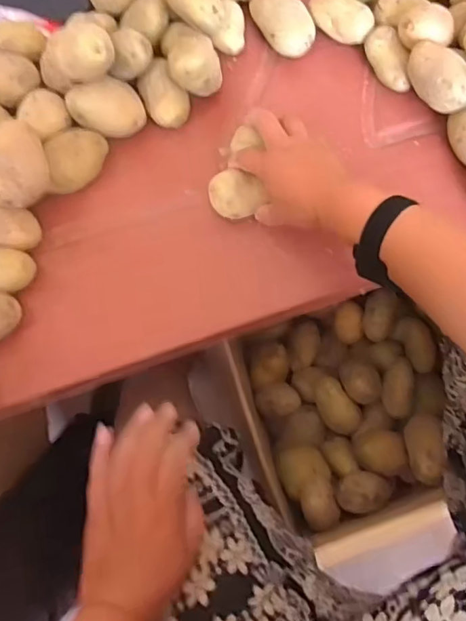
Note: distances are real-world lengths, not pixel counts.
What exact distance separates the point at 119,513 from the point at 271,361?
35.4 centimetres

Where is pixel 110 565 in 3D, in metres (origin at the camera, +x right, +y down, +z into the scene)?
(-0.085, 0.185, 0.465)

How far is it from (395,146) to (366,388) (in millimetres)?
313

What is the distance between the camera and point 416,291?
408 millimetres

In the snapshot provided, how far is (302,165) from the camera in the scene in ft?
1.57

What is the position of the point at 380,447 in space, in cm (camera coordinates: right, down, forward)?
(19.3, 16.8, 70.0)

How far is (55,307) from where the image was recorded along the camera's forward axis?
1.958ft

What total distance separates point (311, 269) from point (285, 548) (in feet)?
0.87

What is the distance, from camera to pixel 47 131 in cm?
59.6

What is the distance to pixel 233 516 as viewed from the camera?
0.54 metres

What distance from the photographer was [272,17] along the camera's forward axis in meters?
0.59

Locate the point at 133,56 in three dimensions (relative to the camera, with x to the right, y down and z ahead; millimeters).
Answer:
(-102, -271, 558)

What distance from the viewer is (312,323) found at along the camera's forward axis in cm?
82.4

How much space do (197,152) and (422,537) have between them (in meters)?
0.52

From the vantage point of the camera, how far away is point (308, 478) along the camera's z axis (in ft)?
2.29

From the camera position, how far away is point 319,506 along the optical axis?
65.7cm
